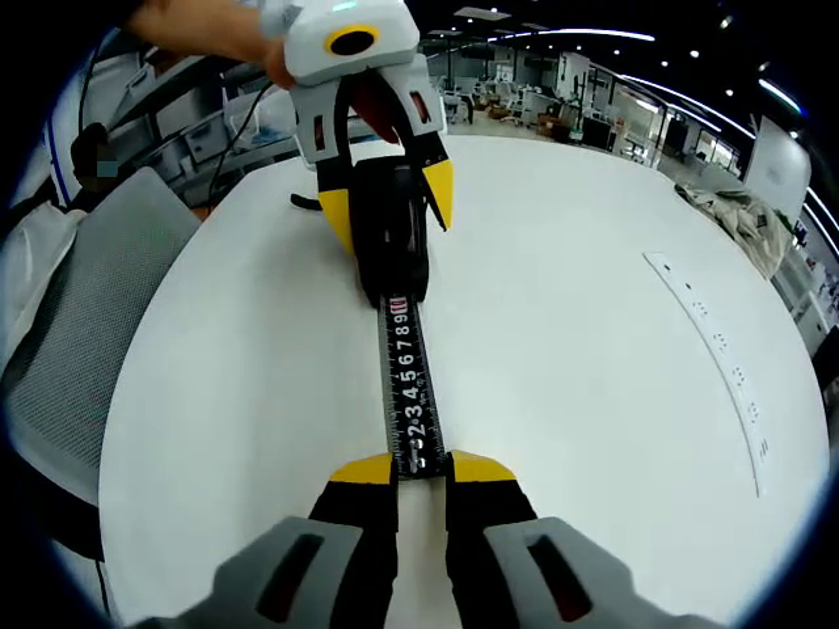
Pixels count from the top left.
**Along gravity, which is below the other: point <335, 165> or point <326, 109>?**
point <335, 165>

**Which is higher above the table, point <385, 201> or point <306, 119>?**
point <306, 119>

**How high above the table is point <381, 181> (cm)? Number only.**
7.9

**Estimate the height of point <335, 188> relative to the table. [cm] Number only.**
7.2

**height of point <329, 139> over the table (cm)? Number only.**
10.4

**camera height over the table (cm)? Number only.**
13.9

